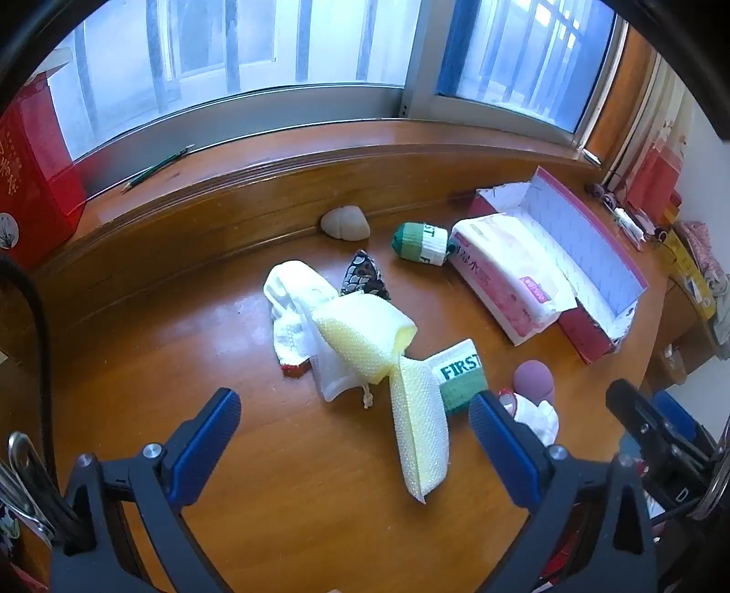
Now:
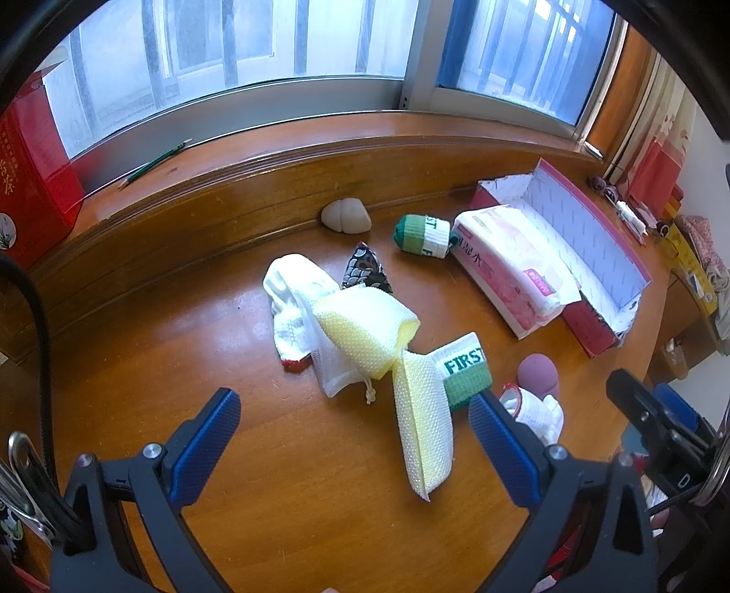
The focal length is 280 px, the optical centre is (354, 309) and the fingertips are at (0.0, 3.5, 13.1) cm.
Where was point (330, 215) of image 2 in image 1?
[330, 222]
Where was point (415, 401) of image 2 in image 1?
[412, 405]
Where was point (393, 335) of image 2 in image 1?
[391, 340]
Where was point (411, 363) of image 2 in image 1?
[408, 369]
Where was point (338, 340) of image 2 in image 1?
[336, 346]
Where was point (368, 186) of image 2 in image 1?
[367, 193]
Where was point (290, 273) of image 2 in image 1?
[290, 279]
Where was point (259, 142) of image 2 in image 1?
[260, 149]
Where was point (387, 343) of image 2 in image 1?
[384, 348]
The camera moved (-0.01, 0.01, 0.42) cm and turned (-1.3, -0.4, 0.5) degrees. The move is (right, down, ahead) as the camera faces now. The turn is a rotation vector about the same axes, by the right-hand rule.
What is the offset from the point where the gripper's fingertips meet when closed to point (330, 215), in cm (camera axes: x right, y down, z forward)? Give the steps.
In image 1: (330, 222)
Lens distortion: small
With the camera's turn undone = (330, 222) rotated by (1.3, 0.4, -0.5) degrees = (331, 215)
Shift in x = 331 - 330 = 1 px, too small to triangulate
Estimated depth ≈ 29.0 cm
Right of the camera ≈ -2.6 cm
Down from the camera ≈ -10.3 cm
From the fingertips = (right, down, depth) - fingertips = (-2.6, -10.3, 29.0) - (0.0, 3.5, 13.1) = (-2.6, -13.8, 15.9) cm
Is that point where the fingertips would close? no
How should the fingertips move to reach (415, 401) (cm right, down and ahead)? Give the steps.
In image 1: (412, 405)
Lens distortion: small
With the camera's turn undone = (412, 405) rotated by (1.3, 0.4, -0.5) degrees = (414, 398)
Shift in y = 398 - 401 = -3 px, too small to triangulate
Estimated depth ≈ 15.4 cm
Right of the camera ≈ 3.6 cm
Down from the camera ≈ 5.3 cm
From the fingertips = (right, down, depth) - fingertips = (3.6, 5.3, 15.4) - (0.0, 3.5, 13.1) = (3.6, 1.8, 2.3) cm
Is that point where the fingertips would close? no
